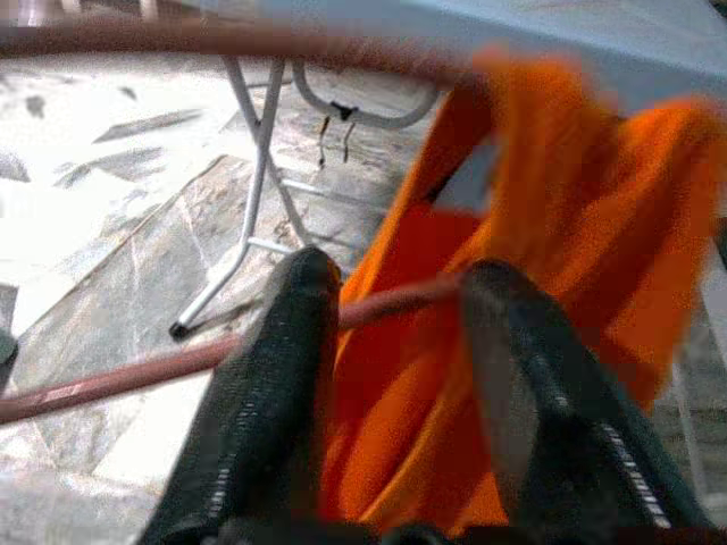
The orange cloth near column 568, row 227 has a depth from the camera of 4.0 in.
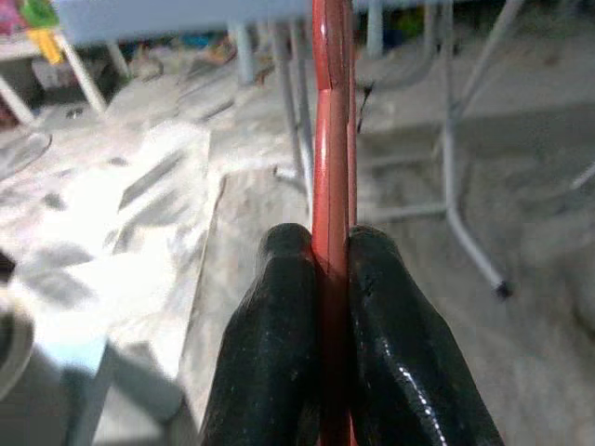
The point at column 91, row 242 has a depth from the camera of 44.3 in.
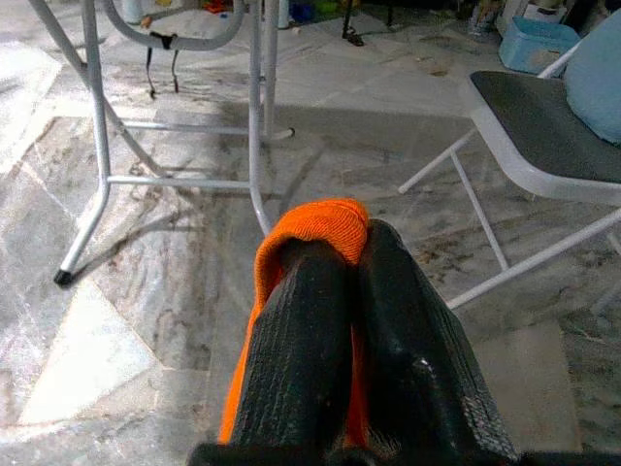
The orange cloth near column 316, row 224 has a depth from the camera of 3.1 in.
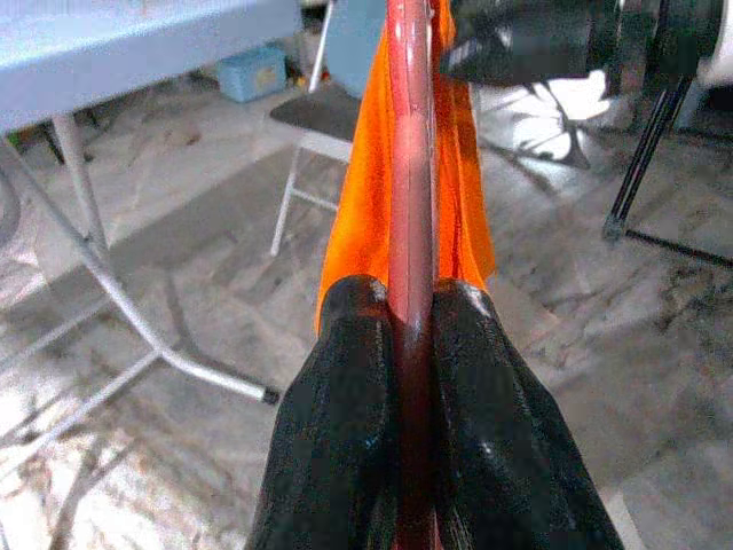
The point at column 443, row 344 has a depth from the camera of 2.9 in.
